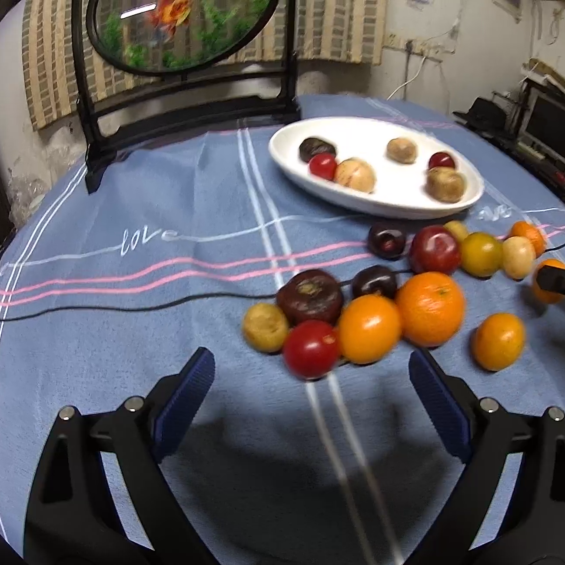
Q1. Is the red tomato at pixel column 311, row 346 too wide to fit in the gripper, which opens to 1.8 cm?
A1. yes

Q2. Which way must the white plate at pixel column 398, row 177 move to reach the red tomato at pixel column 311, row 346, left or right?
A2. left

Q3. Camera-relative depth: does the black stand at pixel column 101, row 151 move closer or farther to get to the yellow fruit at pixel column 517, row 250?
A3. closer

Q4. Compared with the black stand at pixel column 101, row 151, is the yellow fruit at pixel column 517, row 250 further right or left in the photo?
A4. right

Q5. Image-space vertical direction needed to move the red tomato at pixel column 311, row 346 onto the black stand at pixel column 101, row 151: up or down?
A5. up

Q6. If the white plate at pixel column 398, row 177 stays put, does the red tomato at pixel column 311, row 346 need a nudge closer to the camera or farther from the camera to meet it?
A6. farther

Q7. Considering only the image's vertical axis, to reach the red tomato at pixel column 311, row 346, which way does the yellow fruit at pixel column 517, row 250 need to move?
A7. down

